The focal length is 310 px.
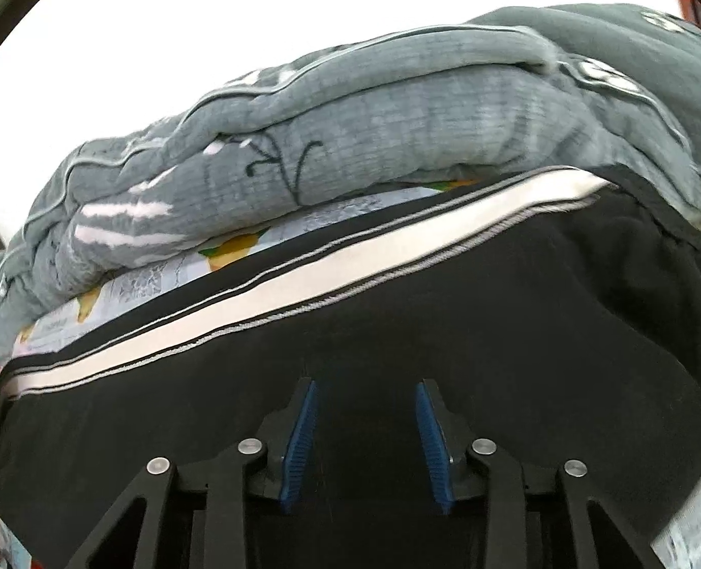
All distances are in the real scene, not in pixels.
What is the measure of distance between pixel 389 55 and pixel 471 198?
134mm

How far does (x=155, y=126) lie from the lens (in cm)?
34.0

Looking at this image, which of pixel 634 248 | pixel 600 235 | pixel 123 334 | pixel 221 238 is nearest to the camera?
pixel 634 248

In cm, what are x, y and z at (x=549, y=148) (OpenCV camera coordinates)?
(17.8, -12.9, 22.6)

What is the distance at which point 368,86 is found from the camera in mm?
215

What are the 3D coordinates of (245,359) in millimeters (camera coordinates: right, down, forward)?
(-64, 45, 181)

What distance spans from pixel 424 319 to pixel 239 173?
0.194m

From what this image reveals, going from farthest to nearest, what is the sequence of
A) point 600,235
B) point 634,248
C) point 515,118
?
point 515,118, point 600,235, point 634,248

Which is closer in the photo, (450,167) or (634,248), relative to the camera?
(634,248)

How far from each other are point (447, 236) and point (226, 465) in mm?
181

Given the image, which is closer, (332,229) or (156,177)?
(332,229)

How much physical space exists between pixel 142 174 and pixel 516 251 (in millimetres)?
352

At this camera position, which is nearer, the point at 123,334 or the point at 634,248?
the point at 634,248

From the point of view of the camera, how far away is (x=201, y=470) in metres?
0.065

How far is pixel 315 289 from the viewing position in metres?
0.208

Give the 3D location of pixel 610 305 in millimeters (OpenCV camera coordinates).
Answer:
(141, 8, 128)

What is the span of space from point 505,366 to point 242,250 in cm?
25.0

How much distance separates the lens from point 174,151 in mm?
258

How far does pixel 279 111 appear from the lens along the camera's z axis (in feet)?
0.760

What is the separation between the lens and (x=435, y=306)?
0.547 feet

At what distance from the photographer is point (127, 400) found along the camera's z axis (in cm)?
18.1

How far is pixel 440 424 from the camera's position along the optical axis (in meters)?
0.081

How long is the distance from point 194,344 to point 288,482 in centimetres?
17.0
